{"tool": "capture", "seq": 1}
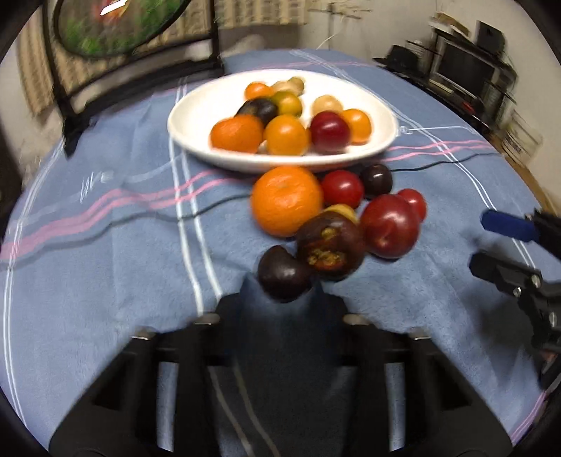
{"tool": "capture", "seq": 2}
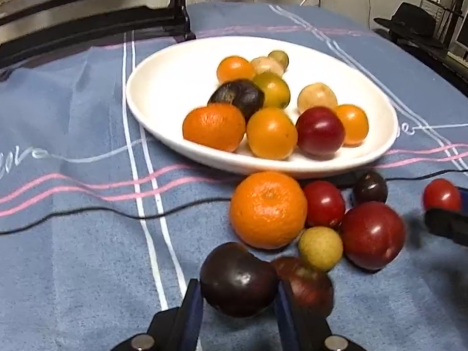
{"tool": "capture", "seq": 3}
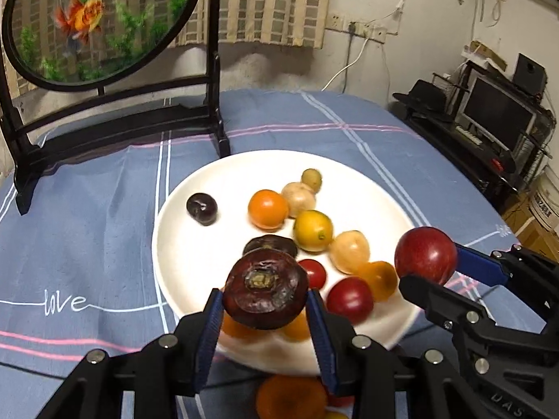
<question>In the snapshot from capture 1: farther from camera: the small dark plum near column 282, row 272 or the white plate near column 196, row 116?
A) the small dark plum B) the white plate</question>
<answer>B</answer>
